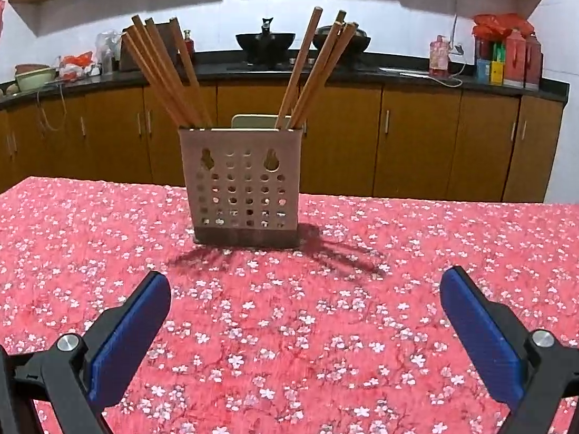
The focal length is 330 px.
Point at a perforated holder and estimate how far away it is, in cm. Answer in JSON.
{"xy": [241, 175], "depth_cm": 34.0}
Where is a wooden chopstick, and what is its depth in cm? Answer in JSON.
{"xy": [290, 96], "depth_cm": 29.8}
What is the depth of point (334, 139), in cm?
149.8
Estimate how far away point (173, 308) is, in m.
0.267
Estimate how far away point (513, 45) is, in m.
1.501
